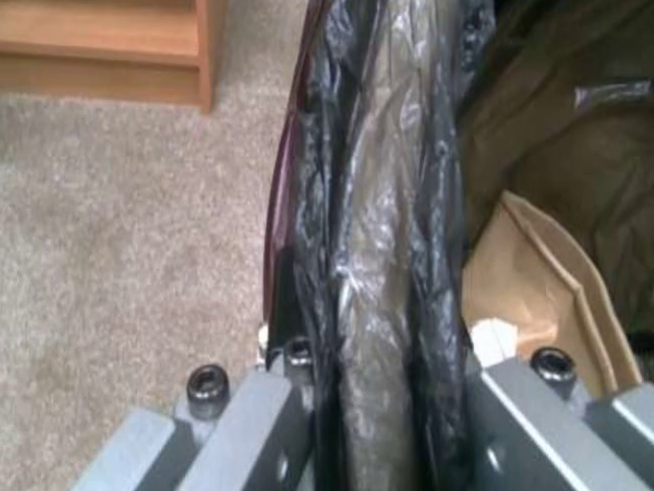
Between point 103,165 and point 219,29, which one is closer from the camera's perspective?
point 103,165

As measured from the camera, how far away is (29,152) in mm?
585

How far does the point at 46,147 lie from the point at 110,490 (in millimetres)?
620

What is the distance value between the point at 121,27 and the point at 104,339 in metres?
0.34

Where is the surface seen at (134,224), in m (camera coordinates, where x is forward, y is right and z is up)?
(0.549, -0.217, 0.017)

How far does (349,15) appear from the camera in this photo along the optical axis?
12.4cm

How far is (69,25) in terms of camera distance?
2.075 ft

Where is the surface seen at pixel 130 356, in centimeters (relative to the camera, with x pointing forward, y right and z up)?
(46.3, -18.5, -7.8)

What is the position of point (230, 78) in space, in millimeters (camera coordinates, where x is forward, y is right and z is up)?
(721, -142, 185)

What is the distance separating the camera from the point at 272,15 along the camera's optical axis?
83.1 centimetres

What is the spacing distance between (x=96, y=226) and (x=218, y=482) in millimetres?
526

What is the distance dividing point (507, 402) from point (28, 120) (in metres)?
0.69

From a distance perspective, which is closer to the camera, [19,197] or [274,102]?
[19,197]

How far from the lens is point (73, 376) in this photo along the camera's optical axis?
0.44m

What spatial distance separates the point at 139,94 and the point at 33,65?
13.7 centimetres

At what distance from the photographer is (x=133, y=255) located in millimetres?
526

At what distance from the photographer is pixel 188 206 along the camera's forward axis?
572 millimetres

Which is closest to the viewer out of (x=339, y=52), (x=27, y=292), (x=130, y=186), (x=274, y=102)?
(x=339, y=52)

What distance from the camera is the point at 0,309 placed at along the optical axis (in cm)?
46.9

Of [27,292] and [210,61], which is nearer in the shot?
[27,292]

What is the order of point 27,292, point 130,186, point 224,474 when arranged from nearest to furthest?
point 224,474 → point 27,292 → point 130,186

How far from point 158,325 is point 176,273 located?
0.170 feet

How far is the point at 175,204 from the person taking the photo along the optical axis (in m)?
0.57
